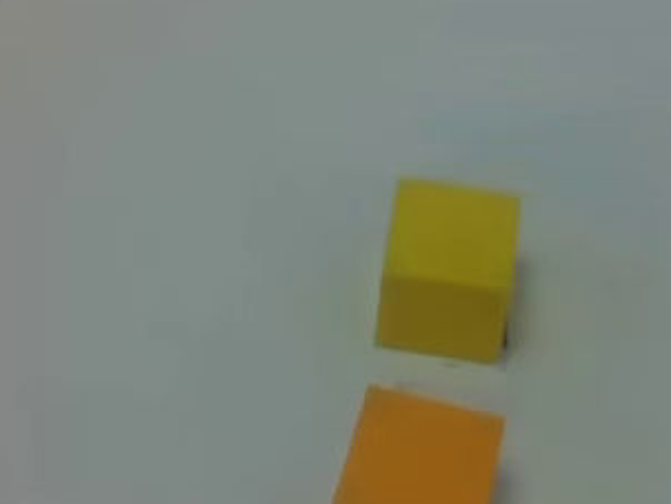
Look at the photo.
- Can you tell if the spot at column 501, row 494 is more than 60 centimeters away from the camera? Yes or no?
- no
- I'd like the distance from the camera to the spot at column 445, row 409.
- approx. 37.8 centimeters
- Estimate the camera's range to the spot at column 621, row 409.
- approx. 42.5 centimeters
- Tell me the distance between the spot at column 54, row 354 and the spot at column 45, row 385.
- approx. 1.2 centimeters
